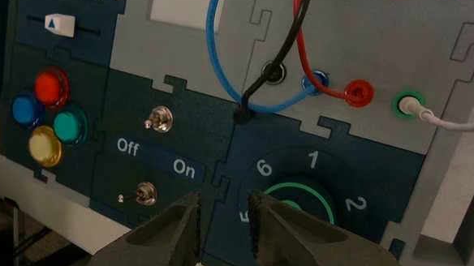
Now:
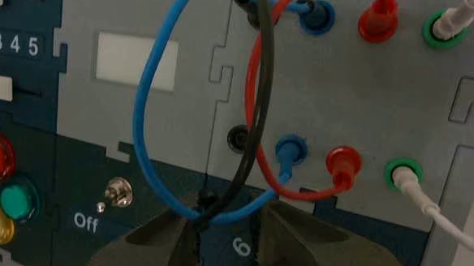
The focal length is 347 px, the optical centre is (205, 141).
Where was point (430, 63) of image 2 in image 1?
[439, 10]
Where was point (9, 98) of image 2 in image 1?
[71, 34]
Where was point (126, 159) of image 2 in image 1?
[169, 90]
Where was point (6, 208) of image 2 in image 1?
[58, 132]
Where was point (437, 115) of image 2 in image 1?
[441, 54]
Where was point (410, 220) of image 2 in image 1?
[410, 144]
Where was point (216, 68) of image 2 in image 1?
[257, 11]
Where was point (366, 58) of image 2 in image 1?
[385, 5]
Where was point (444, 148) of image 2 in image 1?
[444, 82]
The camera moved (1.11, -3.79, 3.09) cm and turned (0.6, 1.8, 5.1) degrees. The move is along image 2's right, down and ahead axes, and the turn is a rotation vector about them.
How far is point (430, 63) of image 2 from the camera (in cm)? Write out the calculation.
In image 1: (439, 10)
Lens distortion: small
With the camera's turn undone = (439, 10) rotated by (-0.6, -1.8, -5.1) degrees = (411, -3)
Parallax in y = -3 − 63 = -66 px
Pixels from centre = -3 − 141 = -144 px
Depth = (focal length × move down − pixels from centre × move ahead) / parallax = (347 × (-3.79) − (-144) × 3.09) / (-66) = (-1315.13 − (-444.96)) / (-66) = -870.17 / (-66) = 13.2 cm
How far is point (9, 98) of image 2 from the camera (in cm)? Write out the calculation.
In image 1: (71, 34)
Lens distortion: small
With the camera's turn undone = (71, 34) rotated by (-0.6, -1.8, -5.1) degrees = (50, 50)
Parallax in y = 50 − 98 = -48 px
Pixels from centre = 50 − 141 = -91 px
Depth = (focal length × move down − pixels from centre × move ahead) / parallax = (347 × (-3.79) − (-91) × 3.09) / (-48) = (-1315.13 − (-281.19)) / (-48) = -1033.94 / (-48) = 21.5 cm
